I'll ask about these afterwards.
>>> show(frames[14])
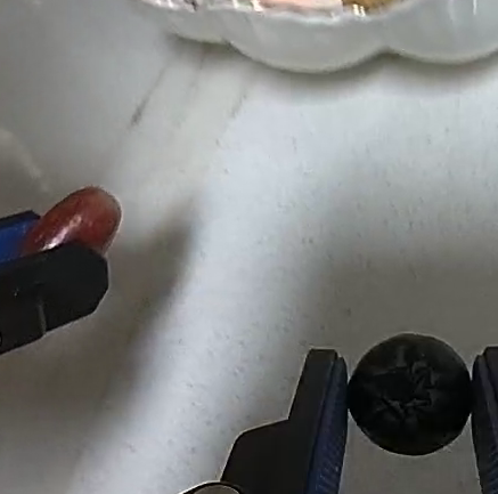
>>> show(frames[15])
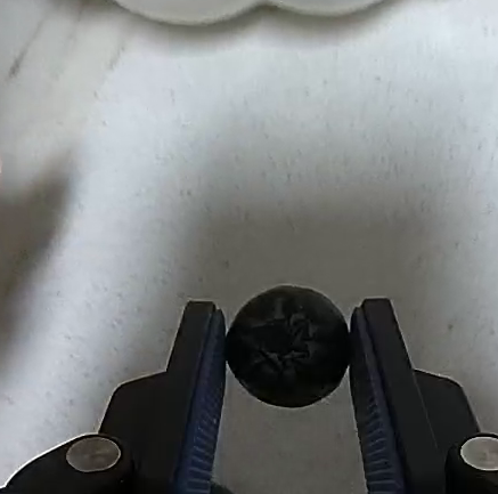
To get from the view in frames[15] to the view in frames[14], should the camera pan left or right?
left
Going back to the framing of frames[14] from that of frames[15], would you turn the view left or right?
left
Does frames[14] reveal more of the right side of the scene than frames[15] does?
no
